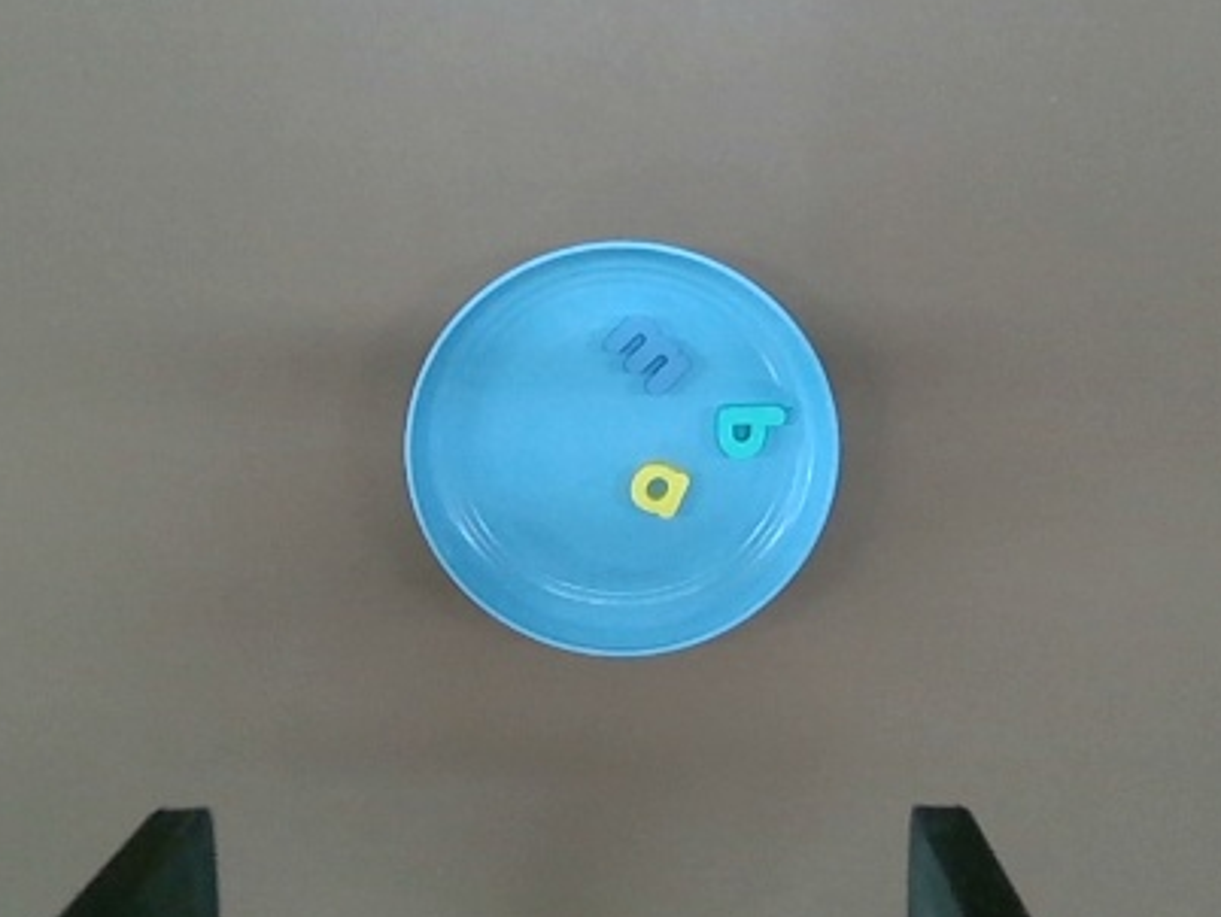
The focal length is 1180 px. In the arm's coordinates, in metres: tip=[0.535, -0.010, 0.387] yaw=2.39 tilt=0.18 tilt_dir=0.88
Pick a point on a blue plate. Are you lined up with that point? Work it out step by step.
Blue plate: at (621, 450)
Going straight down, the gripper lands at: (607, 297)
Offset right in the picture: about 0.004 m
Offset up in the picture: about -0.073 m
Picture right, in the arm's axes = (cos(yaw), sin(yaw)) = (cos(2.39), sin(2.39)) = (-0.731, 0.683)
Picture up, in the arm's axes = (-sin(yaw), cos(yaw)) = (-0.683, -0.731)
Move = offset right * picture right + offset up * picture up = 0.004 * (-0.731, 0.683) + (-0.073) * (-0.683, -0.731) = (0.047, 0.056) m
Target = tip + move = (0.535, -0.010) + (0.047, 0.056) = (0.582, 0.046) m
Distance to move = sqrt(0.047^2 + 0.056^2) = 0.073 m
Lined up (within 0.02 m)? 0.073 >= 0.02, so no
